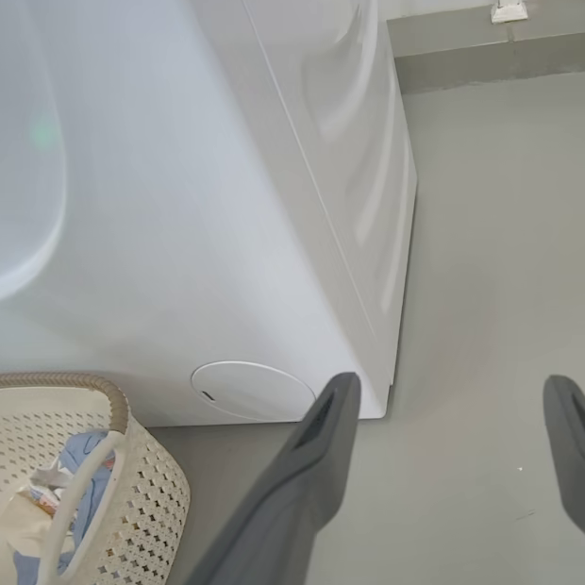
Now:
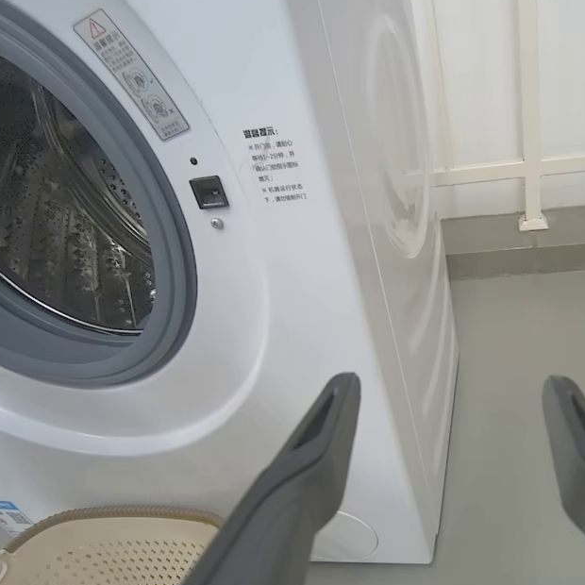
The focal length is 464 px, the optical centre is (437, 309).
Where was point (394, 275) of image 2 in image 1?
out of view
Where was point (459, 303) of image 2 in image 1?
[416, 120]
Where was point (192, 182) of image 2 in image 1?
out of view
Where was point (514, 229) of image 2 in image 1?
[485, 21]
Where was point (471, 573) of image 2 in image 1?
[433, 423]
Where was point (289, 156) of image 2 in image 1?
out of view
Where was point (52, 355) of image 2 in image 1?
out of view
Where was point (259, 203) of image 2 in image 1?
out of view
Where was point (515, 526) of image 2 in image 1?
[485, 369]
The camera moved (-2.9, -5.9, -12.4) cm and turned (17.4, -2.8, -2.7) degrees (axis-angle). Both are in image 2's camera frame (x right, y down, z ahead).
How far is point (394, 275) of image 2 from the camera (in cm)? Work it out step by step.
Match in image 1: out of view, so can't triangulate
Estimated depth ≈ 40.8 cm
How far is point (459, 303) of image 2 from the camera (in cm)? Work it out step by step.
Match in image 1: (416, 120)
Lens distortion: small
Corrected for the turn = (416, 120) rotated by (-17.4, 2.8, 2.7) degrees = (445, 270)
Disparity in y = 270 - 303 = -33 px
Pixels from centre = 270 - 309 = -39 px
Depth = (focal length * move down - pixels from centre * move ahead) / disparity = (464 * (-5.9) - (-39) * (-12.4)) / (-33) = (-2737.6 - 483.6) / (-33) = -3221.2 / (-33) = 97.6 cm
